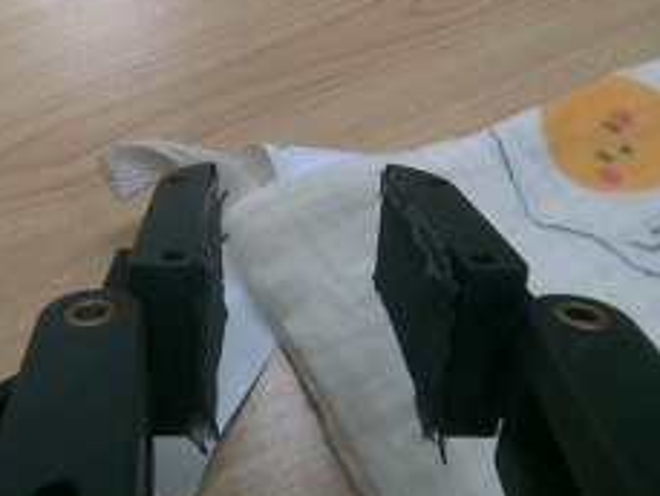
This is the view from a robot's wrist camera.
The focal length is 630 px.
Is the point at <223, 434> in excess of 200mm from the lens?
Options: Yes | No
No
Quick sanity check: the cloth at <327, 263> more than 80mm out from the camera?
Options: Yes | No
Yes
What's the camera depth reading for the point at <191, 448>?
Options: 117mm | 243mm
117mm
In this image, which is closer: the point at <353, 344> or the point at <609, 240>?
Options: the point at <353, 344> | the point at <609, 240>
the point at <353, 344>
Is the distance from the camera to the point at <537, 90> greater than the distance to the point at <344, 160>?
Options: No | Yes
Yes
